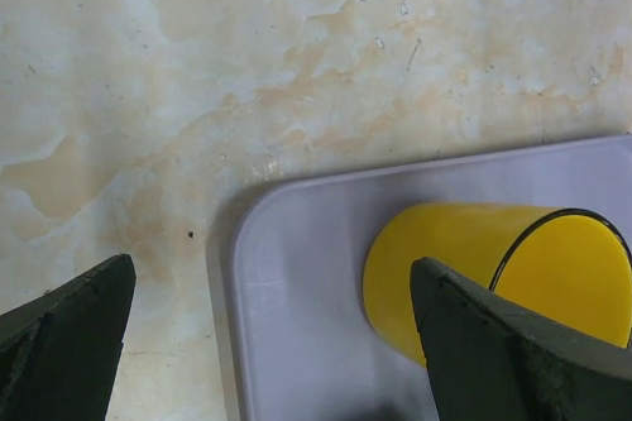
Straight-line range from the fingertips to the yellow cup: 153 millimeters.
